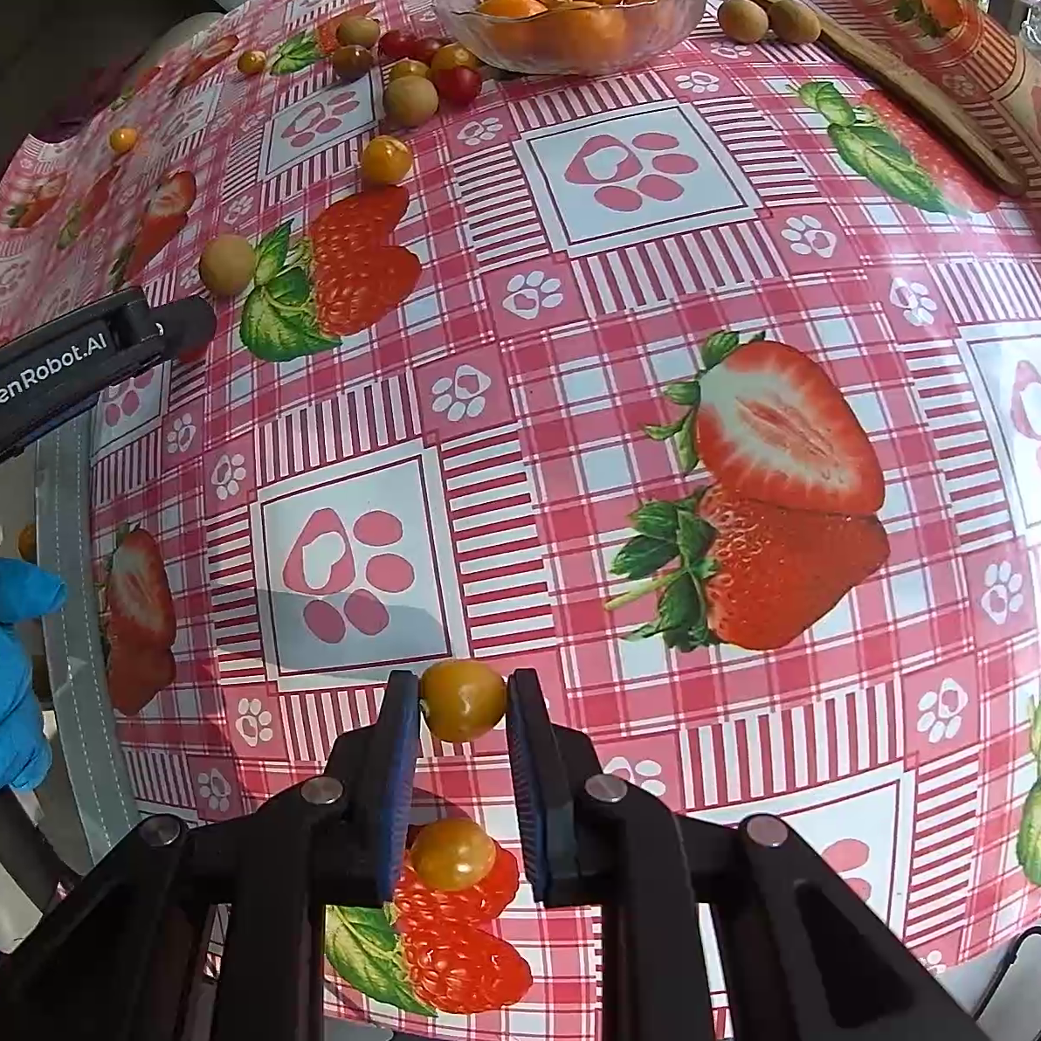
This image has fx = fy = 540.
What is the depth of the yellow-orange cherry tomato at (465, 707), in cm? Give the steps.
Physical span ≈ 1.9 cm
Edges: (459, 658), (470, 742)
Span in the image = sqrt((470 - 459)^2 + (742 - 658)^2) = 85 px
Distance = focal length * physical span / span in the image = 540 * 1.9 / 85 = 12.1 cm
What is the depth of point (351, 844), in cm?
6.7
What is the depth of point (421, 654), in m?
0.159
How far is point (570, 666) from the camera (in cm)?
14.2
